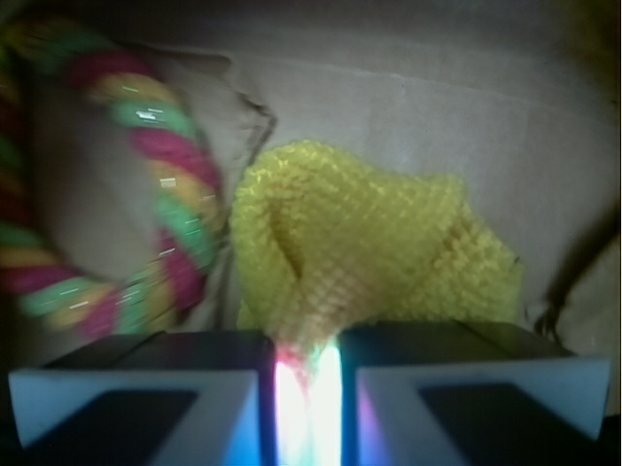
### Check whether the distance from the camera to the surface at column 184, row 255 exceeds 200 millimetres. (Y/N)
N

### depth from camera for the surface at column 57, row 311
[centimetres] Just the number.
8.9

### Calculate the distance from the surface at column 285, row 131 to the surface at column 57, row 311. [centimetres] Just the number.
8.5

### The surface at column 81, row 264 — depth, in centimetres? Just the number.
10.1

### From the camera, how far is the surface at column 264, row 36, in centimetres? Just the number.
9.0

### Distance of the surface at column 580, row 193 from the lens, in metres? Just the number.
0.092

